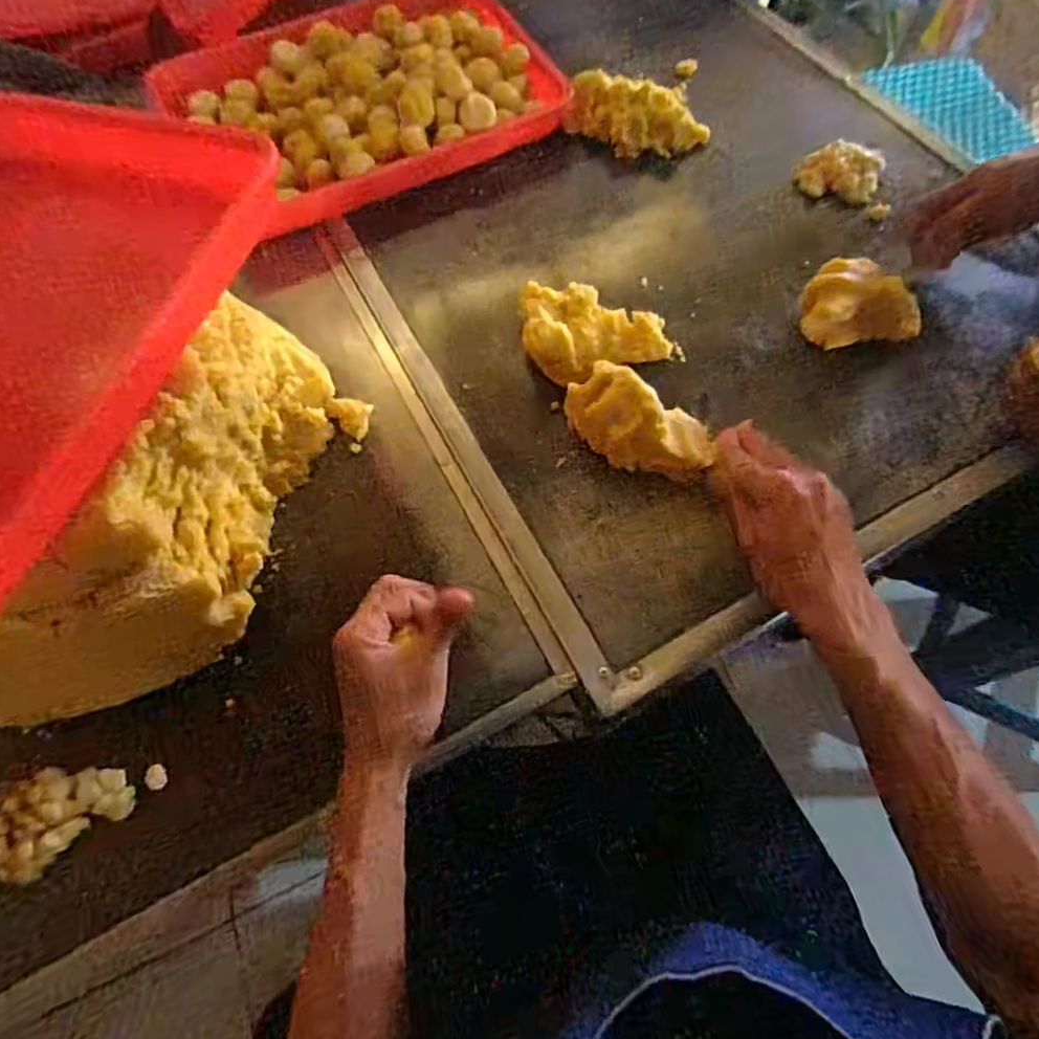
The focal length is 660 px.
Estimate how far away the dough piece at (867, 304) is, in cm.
57.2
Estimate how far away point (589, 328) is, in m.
0.552
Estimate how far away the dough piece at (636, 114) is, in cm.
70.5
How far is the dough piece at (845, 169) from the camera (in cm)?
67.0
